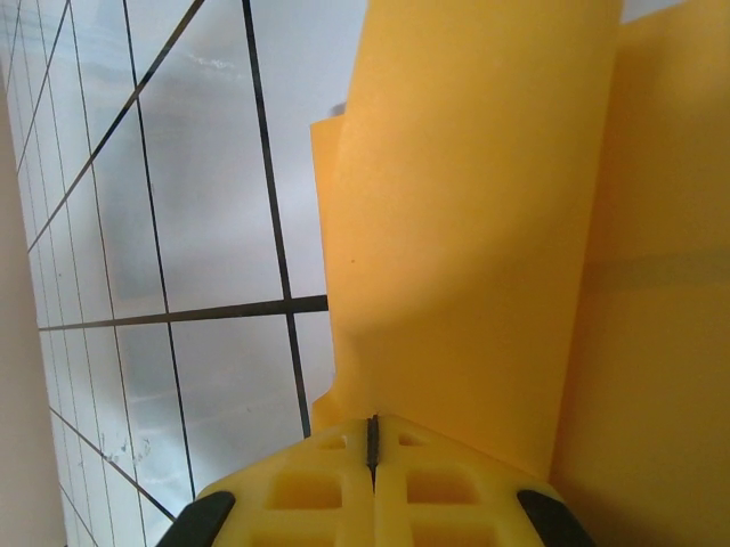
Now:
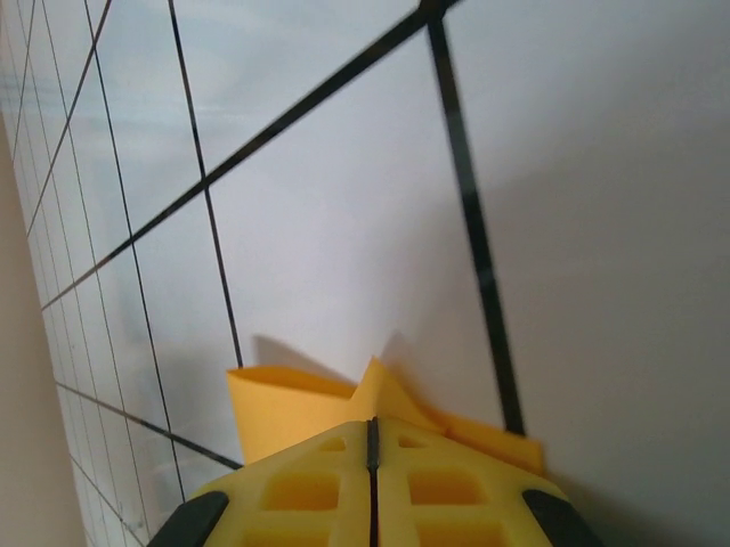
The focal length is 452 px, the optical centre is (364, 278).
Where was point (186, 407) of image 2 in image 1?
[190, 272]
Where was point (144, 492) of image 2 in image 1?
[130, 408]
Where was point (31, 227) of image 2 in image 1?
[22, 157]
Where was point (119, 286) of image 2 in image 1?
[117, 166]
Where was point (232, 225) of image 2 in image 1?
out of view
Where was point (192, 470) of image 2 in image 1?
[191, 350]
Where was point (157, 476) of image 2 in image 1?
[148, 381]
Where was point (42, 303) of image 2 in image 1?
[29, 242]
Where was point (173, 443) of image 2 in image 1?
[171, 328]
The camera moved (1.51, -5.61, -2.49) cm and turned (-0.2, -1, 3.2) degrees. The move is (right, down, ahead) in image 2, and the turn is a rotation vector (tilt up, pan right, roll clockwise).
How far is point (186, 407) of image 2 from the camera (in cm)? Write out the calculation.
Match in image 1: (190, 272)
Lens distortion: small
Corrected for the turn = (190, 272) rotated by (0.2, 1, -3.2) degrees = (199, 280)
Parallax in y = 280 - 407 = -127 px
Pixels from centre = 280 - 278 = 2 px
Depth = (focal length * move down - pixels from centre * move ahead) / parallax = (452 * (-5.61) - 2 * (-2.49)) / (-127) = (-2535.72 - (-4.98)) / (-127) = -2530.74 / (-127) = 19.9 cm
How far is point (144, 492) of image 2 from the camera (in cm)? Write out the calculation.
Match in image 1: (130, 408)
Lens distortion: small
Corrected for the turn = (130, 408) rotated by (0.2, 1, -3.2) degrees = (148, 418)
Parallax in y = 418 - 492 = -74 px
Pixels from centre = 418 - 278 = 140 px
Depth = (focal length * move down - pixels from centre * move ahead) / parallax = (452 * (-5.61) - 140 * (-2.49)) / (-74) = (-2535.72 - (-348.6)) / (-74) = -2187.12 / (-74) = 29.6 cm
